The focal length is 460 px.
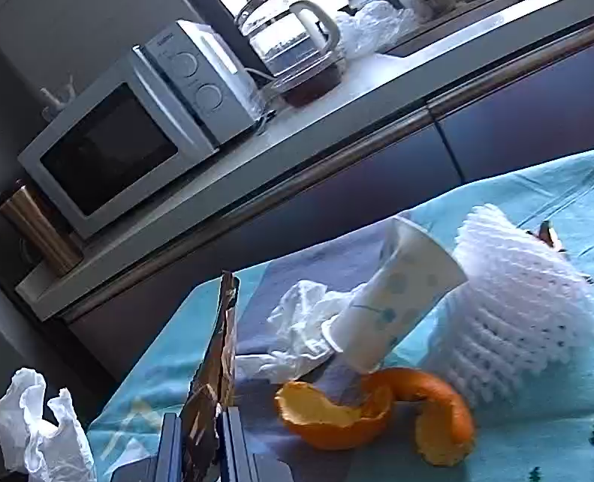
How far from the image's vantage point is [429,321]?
290 mm

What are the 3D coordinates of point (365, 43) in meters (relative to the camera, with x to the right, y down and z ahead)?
(0.169, -0.444, 0.965)

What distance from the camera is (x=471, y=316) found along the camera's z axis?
0.755 ft

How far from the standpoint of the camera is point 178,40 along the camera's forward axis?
2.472 ft

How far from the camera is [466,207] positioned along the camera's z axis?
0.37 meters

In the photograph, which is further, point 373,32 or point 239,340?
point 373,32

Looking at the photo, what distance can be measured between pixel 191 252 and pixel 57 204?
1.299 ft

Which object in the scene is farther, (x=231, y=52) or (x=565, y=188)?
(x=231, y=52)

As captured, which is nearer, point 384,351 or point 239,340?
point 384,351

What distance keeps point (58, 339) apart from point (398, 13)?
100.8cm

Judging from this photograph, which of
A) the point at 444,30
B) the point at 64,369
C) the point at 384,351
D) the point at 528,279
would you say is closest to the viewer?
the point at 528,279

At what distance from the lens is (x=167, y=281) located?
2.356ft

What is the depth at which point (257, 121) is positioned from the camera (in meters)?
0.85

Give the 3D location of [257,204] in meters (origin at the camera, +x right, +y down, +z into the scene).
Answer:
(-0.055, -0.052, 0.657)

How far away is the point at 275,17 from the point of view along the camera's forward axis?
0.94m

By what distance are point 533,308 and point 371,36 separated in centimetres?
90.0

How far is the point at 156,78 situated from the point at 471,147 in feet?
1.71

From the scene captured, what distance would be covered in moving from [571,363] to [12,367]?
0.84 metres

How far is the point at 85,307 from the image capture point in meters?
0.75

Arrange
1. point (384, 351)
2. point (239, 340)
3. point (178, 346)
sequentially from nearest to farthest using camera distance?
point (384, 351)
point (239, 340)
point (178, 346)

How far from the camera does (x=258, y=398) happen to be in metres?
0.31

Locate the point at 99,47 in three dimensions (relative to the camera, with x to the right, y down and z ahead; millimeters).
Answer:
(-490, -537, 1074)

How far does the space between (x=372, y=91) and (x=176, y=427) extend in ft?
1.85
